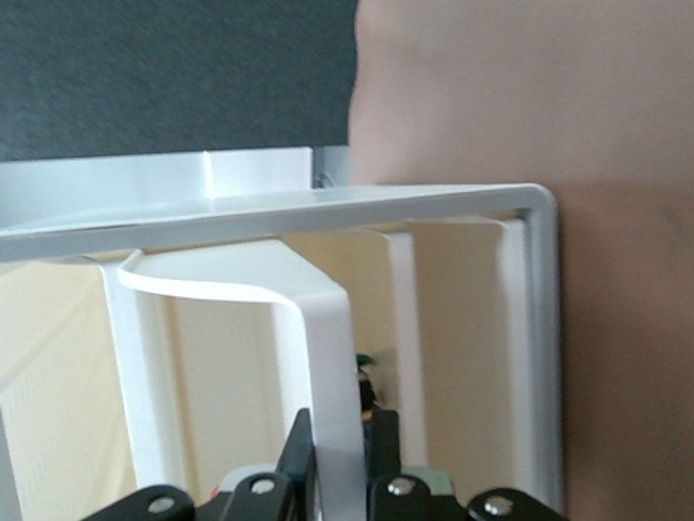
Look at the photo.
Q1. Along the viewing direction, how far away is point column 316, row 277? In metres, please.
A1. 0.167

Q2. does point column 395, row 477 sit further than 0.19 m away from the lens
Yes or no?
A2. No.

Q3. Report the depth value at point column 626, row 279. In metres, please.
A3. 0.264

Q4. How far is point column 271, row 395 to point column 606, row 72? In metres, please.
A4. 0.238

Q5. What's the depth to point column 606, row 72? In metres, please.
A5. 0.262

